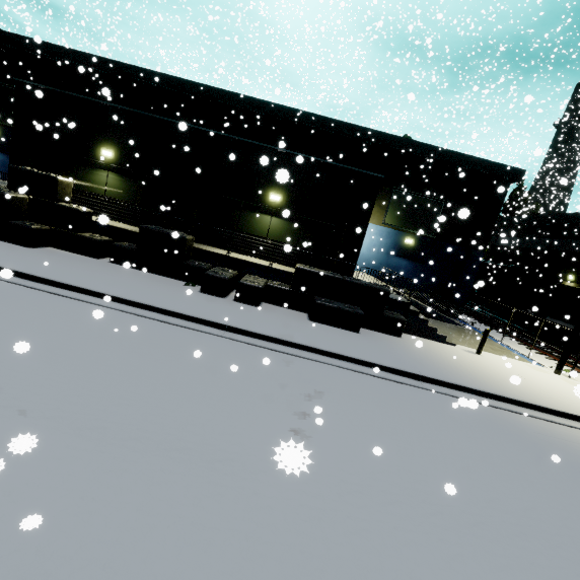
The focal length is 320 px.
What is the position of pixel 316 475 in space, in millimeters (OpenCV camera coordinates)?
(407, 2817, 4900)

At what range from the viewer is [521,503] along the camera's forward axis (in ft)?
18.1

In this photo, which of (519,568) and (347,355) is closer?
(519,568)

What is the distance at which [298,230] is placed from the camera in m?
15.6

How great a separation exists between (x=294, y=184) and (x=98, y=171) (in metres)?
9.31

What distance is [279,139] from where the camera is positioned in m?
22.3

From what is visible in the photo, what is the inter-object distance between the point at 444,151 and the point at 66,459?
80.1 ft

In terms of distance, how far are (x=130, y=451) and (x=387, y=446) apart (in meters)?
4.46

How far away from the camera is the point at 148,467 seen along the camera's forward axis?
423 cm

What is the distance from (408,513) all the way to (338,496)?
3.41 feet

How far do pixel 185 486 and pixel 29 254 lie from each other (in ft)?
37.9

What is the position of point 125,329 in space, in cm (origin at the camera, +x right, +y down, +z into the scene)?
(-418, 100, 819)

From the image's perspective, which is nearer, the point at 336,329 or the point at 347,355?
the point at 347,355

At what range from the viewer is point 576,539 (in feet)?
16.4

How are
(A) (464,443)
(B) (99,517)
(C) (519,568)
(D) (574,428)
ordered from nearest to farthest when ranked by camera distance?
1. (B) (99,517)
2. (C) (519,568)
3. (A) (464,443)
4. (D) (574,428)

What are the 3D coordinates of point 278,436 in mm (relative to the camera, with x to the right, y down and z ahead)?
(-204, 2535, 5571)

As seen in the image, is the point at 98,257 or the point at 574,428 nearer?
the point at 574,428

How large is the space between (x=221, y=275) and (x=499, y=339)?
1791 centimetres

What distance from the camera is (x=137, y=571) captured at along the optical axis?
3.04 m

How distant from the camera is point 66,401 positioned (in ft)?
16.7

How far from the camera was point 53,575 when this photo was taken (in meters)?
2.85

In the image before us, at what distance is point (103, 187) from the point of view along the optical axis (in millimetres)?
15539

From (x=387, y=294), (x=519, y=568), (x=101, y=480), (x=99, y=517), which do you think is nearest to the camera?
(x=99, y=517)
